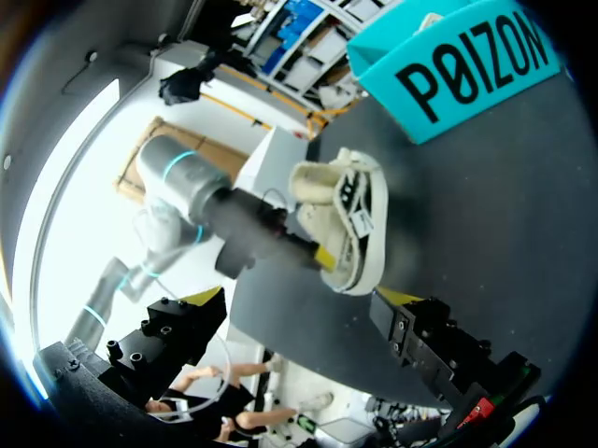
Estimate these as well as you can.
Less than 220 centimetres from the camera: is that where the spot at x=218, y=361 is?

Yes

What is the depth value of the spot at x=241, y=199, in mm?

About 251 millimetres from the camera.

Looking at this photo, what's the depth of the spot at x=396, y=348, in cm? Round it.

7 centimetres.

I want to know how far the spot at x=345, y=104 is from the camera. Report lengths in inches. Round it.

I'd say 82 inches.

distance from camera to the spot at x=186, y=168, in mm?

Depth: 241 millimetres.

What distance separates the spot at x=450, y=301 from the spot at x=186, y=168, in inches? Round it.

I get 15 inches.

